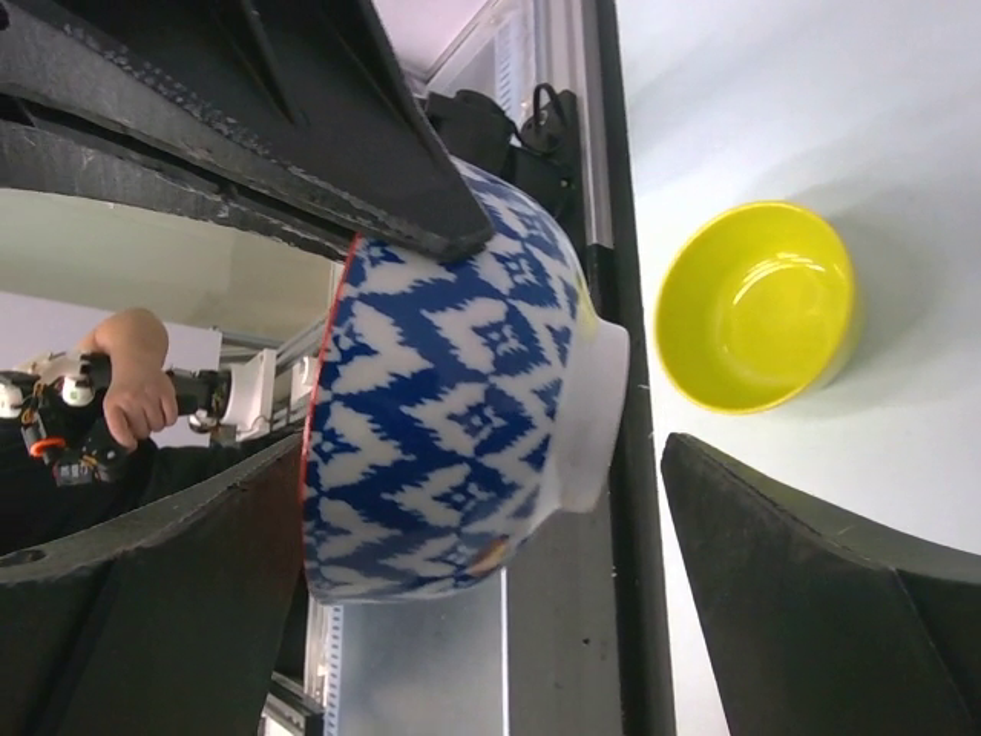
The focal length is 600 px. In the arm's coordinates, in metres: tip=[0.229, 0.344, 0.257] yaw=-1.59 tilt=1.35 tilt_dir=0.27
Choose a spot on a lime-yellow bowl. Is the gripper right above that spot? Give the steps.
Lime-yellow bowl: pixel (757, 322)
Where the gripper would land: (875, 493)
Gap right in the picture: about -0.042 m
Gap up in the picture: about 0.102 m
Picture right, in the arm's axes = (cos(yaw), sin(yaw)) = (cos(-1.59), sin(-1.59)) = (-0.019, -1.000)
Picture up, in the arm's axes = (-sin(yaw), cos(yaw)) = (1.000, -0.019)
Move = gap right * picture right + gap up * picture up = -0.042 * (-0.019, -1.000) + 0.102 * (1.000, -0.019) = (0.103, 0.040) m
Goal = tip + move = (0.229, 0.344) + (0.103, 0.040) = (0.332, 0.384) m
Distance to move = sqrt(0.103^2 + 0.040^2) = 0.110 m
Lined up (within 0.02 m)? 0.110 >= 0.02, so no
